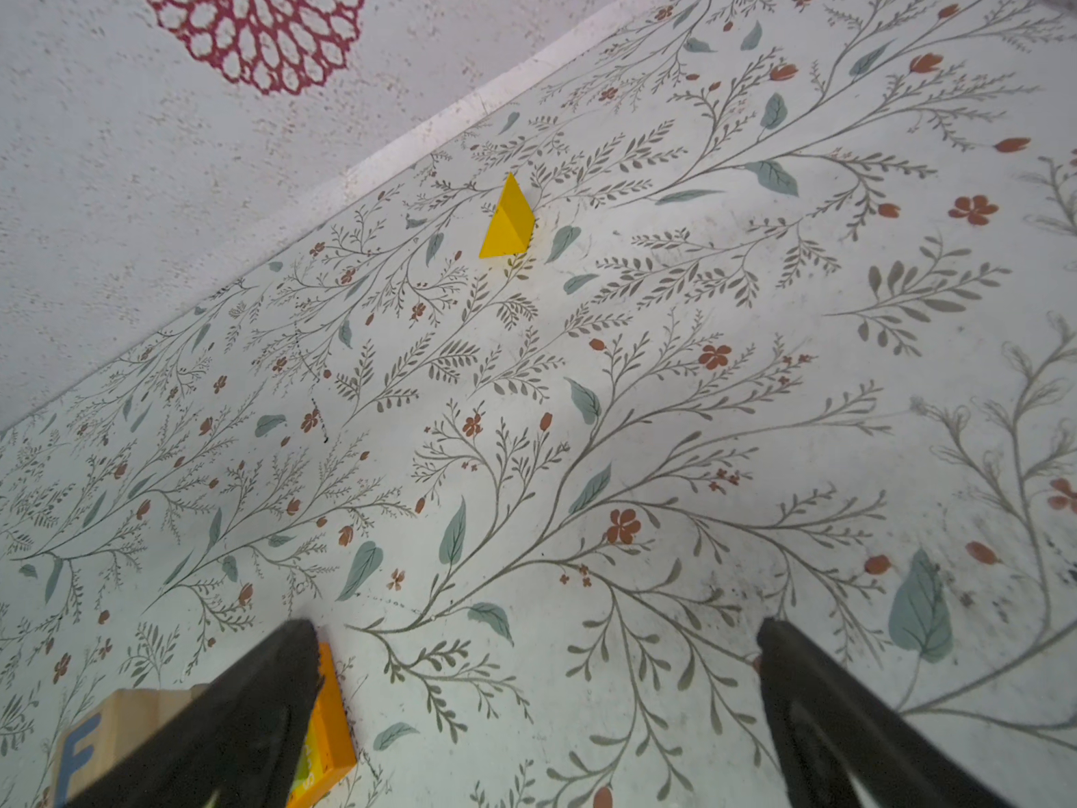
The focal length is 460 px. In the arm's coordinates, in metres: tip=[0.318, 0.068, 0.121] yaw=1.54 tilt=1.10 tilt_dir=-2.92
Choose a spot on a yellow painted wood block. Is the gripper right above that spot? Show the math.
Yellow painted wood block: at (327, 761)
Spot straight below the gripper: (659, 673)
Error right in the image ≈ -0.146 m
Error up in the image ≈ -0.028 m
Image right, in the arm's axes = (cos(yaw), sin(yaw)) = (cos(1.54), sin(1.54)) = (0.031, 1.000)
Image up, in the arm's axes = (-sin(yaw), cos(yaw)) = (-1.000, 0.031)
Move = error right * image right + error up * image up = -0.146 * (0.031, 1.000) + (-0.028) * (-1.000, 0.031) = (0.023, -0.147) m
Goal = tip + move = (0.318, 0.068) + (0.023, -0.147) = (0.341, -0.079) m
Distance to move = sqrt(0.023^2 + (-0.147)^2) = 0.149 m
Lined up (within 0.02 m)? 0.149 >= 0.02, so no
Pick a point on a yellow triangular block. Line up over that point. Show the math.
Yellow triangular block: at (514, 218)
Spot straight below the gripper: (659, 673)
Error right in the image ≈ -0.053 m
Error up in the image ≈ 0.245 m
Image right, in the arm's axes = (cos(yaw), sin(yaw)) = (cos(1.54), sin(1.54)) = (0.031, 1.000)
Image up, in the arm's axes = (-sin(yaw), cos(yaw)) = (-1.000, 0.031)
Move = error right * image right + error up * image up = -0.053 * (0.031, 1.000) + 0.245 * (-1.000, 0.031) = (-0.247, -0.045) m
Goal = tip + move = (0.318, 0.068) + (-0.247, -0.045) = (0.071, 0.023) m
Distance to move = sqrt((-0.247)^2 + (-0.045)^2) = 0.251 m
Lined up to begin with (within 0.02 m)? 0.251 >= 0.02, so no
